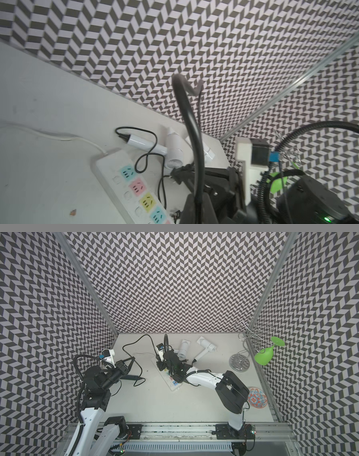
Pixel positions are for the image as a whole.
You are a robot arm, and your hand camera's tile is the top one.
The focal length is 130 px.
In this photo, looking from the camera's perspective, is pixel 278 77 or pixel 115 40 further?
pixel 278 77

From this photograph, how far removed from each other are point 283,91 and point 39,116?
1.107 meters

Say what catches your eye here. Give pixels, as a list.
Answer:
- cord (187, 109)

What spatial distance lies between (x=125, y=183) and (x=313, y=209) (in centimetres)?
35.7

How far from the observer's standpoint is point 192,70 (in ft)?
1.921

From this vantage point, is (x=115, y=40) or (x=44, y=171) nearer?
(x=44, y=171)

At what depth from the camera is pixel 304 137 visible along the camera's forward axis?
671 millimetres

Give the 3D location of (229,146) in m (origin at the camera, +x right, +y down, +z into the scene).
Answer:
(0.384, 0.246, 0.977)

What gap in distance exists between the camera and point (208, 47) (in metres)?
0.537

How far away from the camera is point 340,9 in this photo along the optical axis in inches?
21.75

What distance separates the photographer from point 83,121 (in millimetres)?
393

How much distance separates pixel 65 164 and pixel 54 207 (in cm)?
7.8

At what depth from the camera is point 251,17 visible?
0.495 m

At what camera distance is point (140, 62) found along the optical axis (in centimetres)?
50.8

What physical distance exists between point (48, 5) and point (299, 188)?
0.627 metres

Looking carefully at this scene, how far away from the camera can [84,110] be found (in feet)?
1.372

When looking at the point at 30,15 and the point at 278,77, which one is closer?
the point at 30,15

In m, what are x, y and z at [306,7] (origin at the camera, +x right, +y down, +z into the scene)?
(0.501, -0.388, 0.514)
